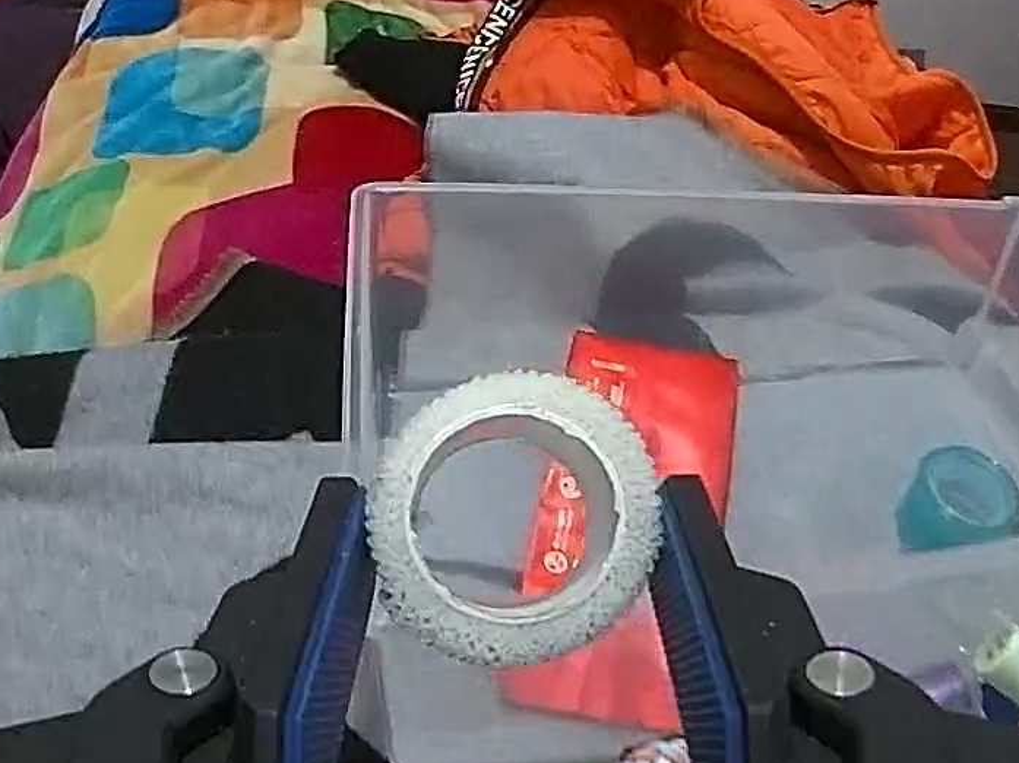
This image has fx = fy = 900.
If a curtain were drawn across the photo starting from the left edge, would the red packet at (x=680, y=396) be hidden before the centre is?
no
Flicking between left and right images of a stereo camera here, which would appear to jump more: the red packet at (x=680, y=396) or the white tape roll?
the white tape roll
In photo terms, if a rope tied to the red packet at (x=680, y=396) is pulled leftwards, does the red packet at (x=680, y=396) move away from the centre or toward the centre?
toward the centre
